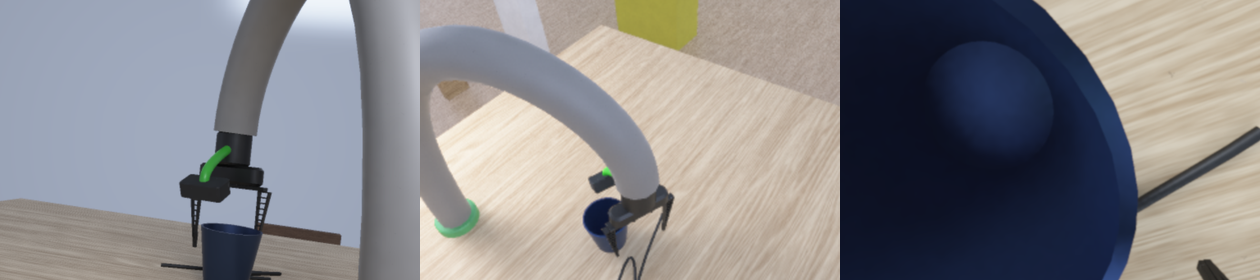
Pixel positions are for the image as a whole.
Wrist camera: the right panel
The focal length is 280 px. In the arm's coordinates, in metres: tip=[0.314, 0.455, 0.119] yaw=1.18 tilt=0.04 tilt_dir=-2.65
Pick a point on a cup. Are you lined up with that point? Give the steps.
Cup: pixel (931, 162)
Going straight down, the gripper lands at: (1074, 217)
Offset right in the image ≈ -0.061 m
Offset up in the image ≈ 0.039 m
Image right, in the arm's axes = (cos(yaw), sin(yaw)) = (cos(1.18), sin(1.18)) = (0.381, 0.925)
Image up, in the arm's axes = (-sin(yaw), cos(yaw)) = (-0.925, 0.381)
Move = offset right · image right + offset up · image up = -0.061 · (0.381, 0.925) + 0.039 · (-0.925, 0.381) = (-0.059, -0.042) m
Target = tip + move = (0.314, 0.455) + (-0.059, -0.042) = (0.255, 0.413) m
Length of the move = √((-0.059)² + (-0.042)²) = 0.072 m
Lined up (within 0.02 m)? 0.072 ≥ 0.02, so no
